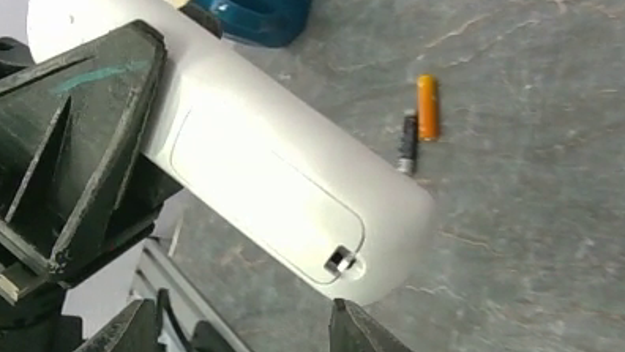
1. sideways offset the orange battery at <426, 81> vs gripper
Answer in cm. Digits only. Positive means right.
11.8
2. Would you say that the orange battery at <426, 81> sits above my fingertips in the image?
yes
